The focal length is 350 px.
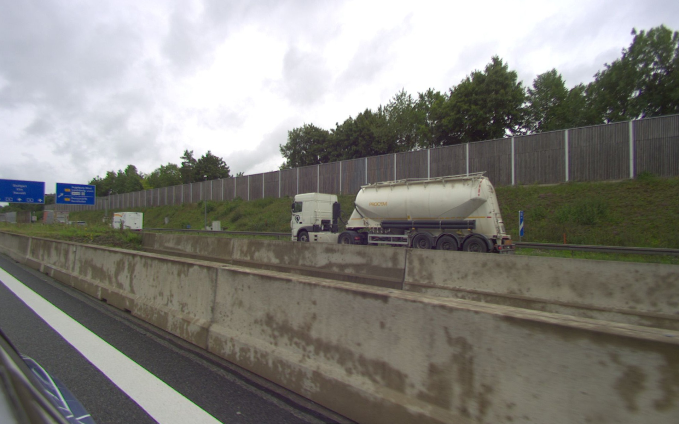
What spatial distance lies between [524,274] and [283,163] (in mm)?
53147

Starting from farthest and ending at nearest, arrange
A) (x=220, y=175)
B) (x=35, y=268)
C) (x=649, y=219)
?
(x=220, y=175) → (x=649, y=219) → (x=35, y=268)

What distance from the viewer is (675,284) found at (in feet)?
14.5

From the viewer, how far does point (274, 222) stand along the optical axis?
140 ft

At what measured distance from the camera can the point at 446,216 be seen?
16867mm

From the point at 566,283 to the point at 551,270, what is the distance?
0.80ft

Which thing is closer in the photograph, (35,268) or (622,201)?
(35,268)

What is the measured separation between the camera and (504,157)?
1237 inches

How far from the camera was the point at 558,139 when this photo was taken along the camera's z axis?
94.3 feet

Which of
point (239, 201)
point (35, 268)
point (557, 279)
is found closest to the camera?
point (557, 279)

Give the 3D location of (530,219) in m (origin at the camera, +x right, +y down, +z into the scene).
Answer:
(8.00, 0.34, 14.41)

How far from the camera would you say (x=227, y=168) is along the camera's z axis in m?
71.9

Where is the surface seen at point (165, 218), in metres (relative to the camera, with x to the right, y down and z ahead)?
(-30.19, 1.41, 63.21)

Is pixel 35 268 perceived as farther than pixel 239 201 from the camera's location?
No

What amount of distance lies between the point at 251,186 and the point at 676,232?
163ft

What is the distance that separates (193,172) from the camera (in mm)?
75157

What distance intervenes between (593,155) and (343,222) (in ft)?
67.4

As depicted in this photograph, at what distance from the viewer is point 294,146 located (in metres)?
51.0

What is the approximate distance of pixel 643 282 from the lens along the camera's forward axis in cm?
460

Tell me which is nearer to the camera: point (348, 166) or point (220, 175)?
point (348, 166)

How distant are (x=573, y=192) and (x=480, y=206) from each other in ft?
49.4

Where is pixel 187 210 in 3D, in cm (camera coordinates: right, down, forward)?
(-2689, -12, 6480)

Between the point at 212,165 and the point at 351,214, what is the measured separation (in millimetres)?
55954
